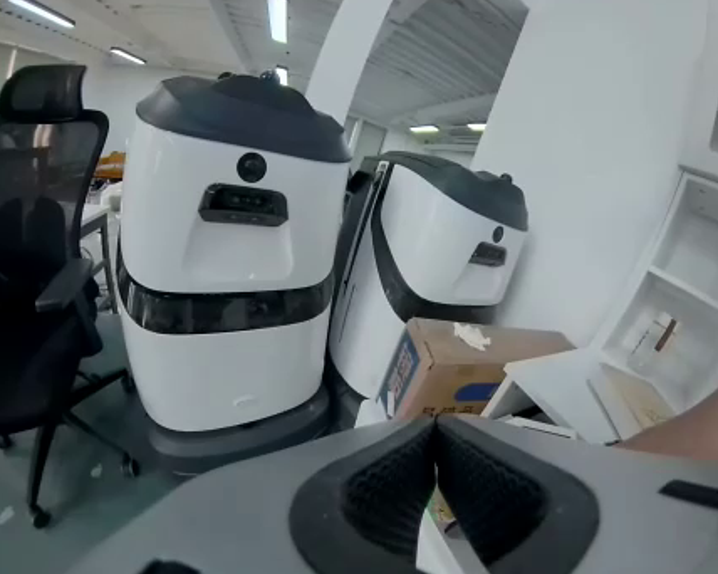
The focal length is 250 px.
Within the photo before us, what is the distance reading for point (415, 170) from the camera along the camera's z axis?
2.237 ft

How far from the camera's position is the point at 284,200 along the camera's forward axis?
0.509m

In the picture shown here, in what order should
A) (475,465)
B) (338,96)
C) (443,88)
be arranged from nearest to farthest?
1. (475,465)
2. (338,96)
3. (443,88)

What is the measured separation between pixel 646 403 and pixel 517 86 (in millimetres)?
1594

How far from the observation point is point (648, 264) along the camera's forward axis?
1.099 ft

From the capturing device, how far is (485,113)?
314.5 cm

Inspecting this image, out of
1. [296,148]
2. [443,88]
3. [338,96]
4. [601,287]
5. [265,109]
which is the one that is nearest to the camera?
[265,109]

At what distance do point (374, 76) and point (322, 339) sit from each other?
4302 millimetres

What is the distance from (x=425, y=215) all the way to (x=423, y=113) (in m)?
4.729

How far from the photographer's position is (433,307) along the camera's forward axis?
0.725m

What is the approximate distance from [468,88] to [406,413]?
4.000 meters

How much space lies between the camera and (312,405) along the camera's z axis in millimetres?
842

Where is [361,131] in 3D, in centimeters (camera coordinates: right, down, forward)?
(-8.3, -352.2, 537.0)

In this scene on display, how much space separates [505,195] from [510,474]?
0.782 m

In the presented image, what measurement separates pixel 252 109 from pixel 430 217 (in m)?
0.477

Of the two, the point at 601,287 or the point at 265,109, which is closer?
the point at 265,109

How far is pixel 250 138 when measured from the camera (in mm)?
424

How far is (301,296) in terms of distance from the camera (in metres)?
0.636

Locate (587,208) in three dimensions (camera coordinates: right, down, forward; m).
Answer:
(0.817, -0.306, 0.665)

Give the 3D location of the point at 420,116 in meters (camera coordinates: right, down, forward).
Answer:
(1.028, -3.350, 4.339)

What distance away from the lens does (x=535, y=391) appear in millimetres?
291

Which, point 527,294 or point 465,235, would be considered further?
point 527,294

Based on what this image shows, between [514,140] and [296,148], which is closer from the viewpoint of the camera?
[296,148]
